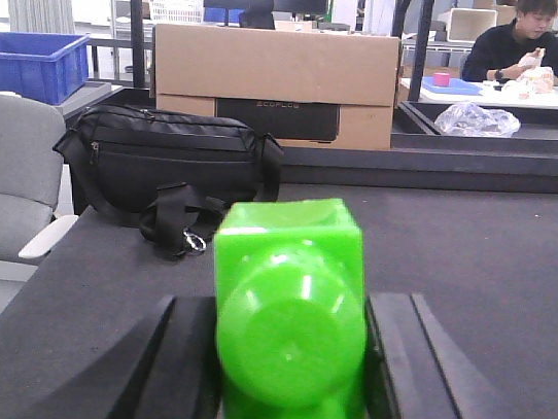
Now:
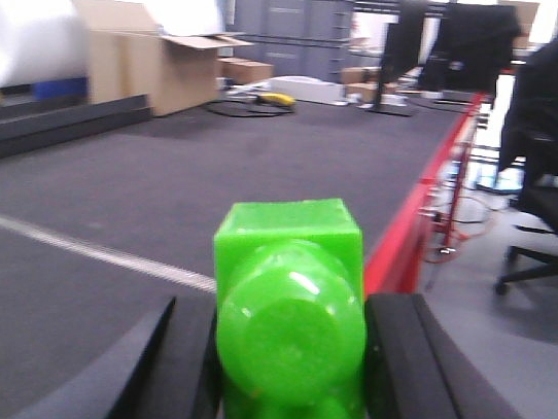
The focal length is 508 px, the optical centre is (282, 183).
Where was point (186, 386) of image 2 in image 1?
on the gripper
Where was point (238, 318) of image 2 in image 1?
moved
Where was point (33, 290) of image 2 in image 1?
[67, 316]
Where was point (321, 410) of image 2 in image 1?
moved
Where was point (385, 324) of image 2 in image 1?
on the gripper
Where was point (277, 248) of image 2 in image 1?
moved
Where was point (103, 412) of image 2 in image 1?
on the gripper
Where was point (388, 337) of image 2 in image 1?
on the gripper
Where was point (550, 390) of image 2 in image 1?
out of view
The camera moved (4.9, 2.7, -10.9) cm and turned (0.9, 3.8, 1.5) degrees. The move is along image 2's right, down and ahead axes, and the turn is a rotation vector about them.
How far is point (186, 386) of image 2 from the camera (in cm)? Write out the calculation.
In image 1: it moves with the camera, so can't triangulate
Depth ≈ 8.7 cm
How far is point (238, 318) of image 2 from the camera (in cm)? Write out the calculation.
In image 1: it moved, so can't triangulate
Depth ≈ 9.2 cm
